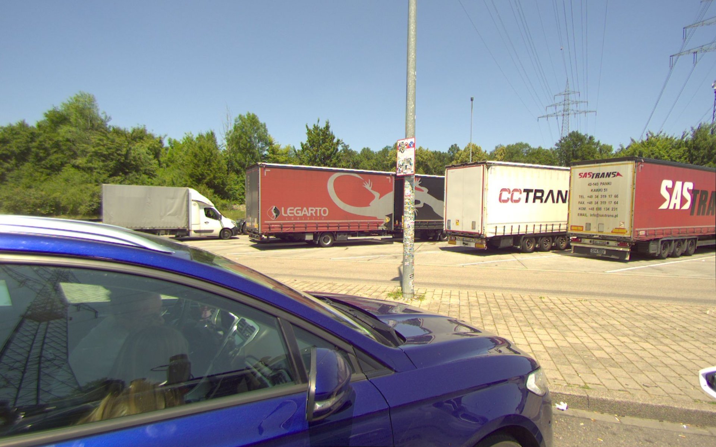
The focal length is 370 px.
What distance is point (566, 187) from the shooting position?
1597 centimetres

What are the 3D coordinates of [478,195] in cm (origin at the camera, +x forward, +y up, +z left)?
(1577, 127, -507)

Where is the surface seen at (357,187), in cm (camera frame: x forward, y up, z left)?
(1995, 200, 17)

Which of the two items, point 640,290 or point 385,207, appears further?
point 385,207

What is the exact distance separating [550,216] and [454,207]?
201 inches

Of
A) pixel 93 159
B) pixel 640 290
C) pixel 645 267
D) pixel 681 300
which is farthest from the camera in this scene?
pixel 93 159

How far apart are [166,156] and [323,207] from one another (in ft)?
108

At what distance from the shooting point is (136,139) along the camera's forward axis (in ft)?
145

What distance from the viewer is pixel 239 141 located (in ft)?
132

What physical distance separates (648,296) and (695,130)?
4217 centimetres

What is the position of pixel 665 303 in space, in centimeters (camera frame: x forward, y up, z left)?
(617, -126, -513)

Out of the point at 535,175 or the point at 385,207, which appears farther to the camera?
the point at 385,207

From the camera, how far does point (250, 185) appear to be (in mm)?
18238

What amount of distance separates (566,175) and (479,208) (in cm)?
427

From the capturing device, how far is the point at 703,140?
3552cm

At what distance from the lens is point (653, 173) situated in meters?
15.1

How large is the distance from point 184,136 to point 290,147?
1256 centimetres

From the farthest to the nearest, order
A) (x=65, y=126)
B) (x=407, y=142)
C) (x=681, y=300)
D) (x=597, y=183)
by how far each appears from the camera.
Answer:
1. (x=65, y=126)
2. (x=597, y=183)
3. (x=681, y=300)
4. (x=407, y=142)

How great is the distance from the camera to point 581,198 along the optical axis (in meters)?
15.8

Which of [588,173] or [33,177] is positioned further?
[33,177]

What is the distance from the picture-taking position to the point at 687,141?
36.4 m

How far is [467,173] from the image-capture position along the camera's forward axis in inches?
649

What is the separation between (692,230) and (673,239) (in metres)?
1.93
